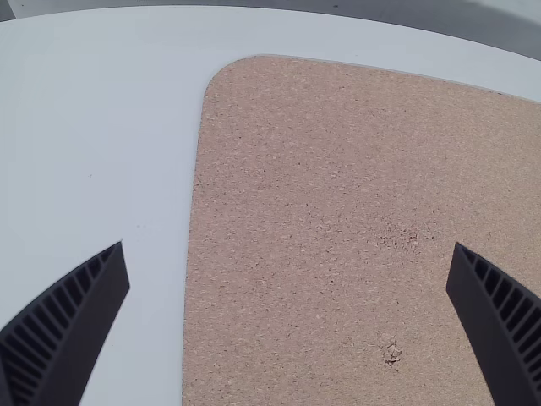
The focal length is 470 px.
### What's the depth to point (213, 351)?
Around 248 millimeters.

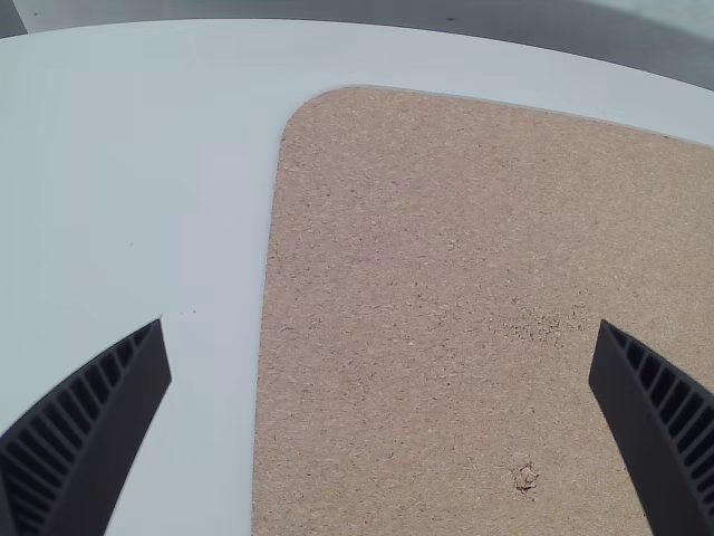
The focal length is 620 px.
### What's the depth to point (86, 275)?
Around 260 millimeters.

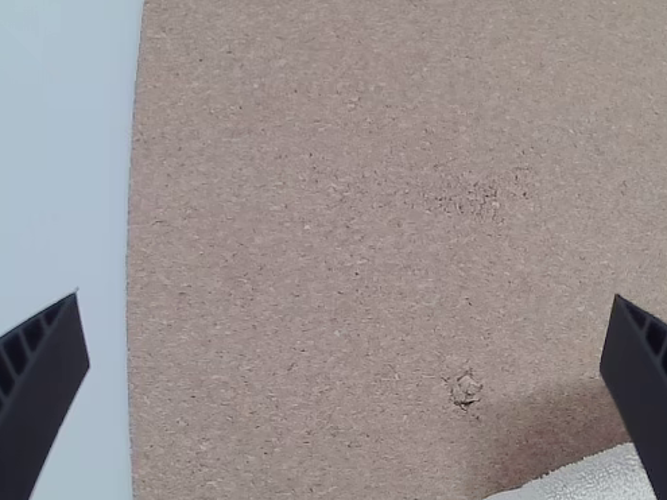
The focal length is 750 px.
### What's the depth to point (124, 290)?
Around 262 millimeters.

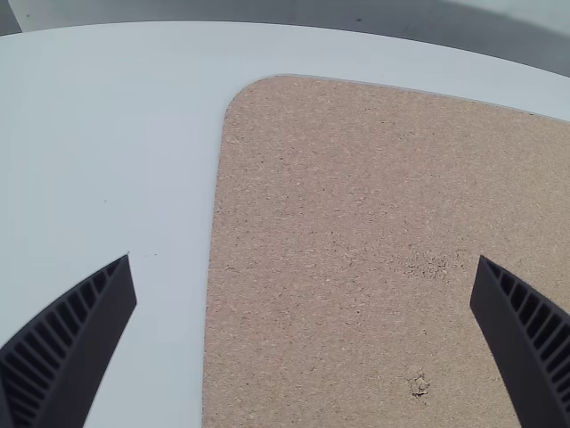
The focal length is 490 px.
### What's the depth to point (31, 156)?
Around 268 millimeters.

